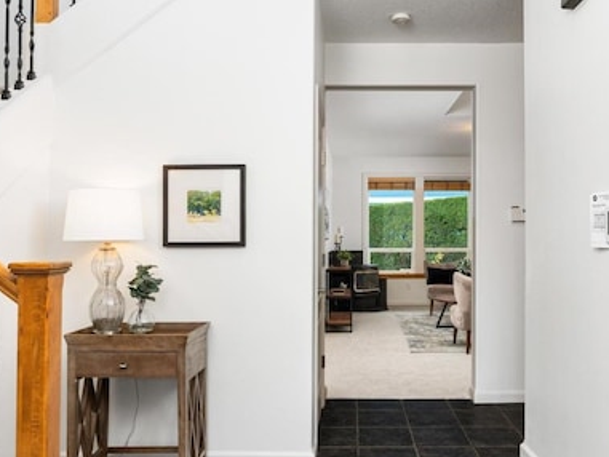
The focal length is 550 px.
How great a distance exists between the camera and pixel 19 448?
1673 mm

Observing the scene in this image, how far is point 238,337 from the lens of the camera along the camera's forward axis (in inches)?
113

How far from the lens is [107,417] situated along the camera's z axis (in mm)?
2862

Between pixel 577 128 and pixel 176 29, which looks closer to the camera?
pixel 577 128

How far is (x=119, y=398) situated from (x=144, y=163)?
48.7 inches

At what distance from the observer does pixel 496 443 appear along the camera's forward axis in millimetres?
3037

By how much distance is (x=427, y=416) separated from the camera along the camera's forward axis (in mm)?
3571

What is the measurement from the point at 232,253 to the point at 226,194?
0.31 m

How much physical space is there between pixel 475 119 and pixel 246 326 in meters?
2.25

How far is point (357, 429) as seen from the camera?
3373 mm

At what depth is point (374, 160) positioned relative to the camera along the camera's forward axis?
9.44 meters

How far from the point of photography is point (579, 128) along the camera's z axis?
211 cm

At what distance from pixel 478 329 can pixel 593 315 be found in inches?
73.9

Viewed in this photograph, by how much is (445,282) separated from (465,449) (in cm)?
573

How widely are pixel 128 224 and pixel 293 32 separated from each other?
130cm

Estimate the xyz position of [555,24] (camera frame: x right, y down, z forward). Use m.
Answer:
(1.14, -0.92, 2.43)

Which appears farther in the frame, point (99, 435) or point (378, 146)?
point (378, 146)

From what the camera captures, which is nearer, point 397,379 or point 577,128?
point 577,128

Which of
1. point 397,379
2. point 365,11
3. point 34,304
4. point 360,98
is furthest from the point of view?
point 360,98

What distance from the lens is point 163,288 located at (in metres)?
2.92

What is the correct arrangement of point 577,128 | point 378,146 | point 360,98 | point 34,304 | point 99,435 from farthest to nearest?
point 378,146
point 360,98
point 99,435
point 577,128
point 34,304

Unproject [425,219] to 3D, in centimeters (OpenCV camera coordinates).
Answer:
(214, -15, 941)

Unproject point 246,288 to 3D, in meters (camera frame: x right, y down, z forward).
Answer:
(-0.30, 0.32, 2.89)
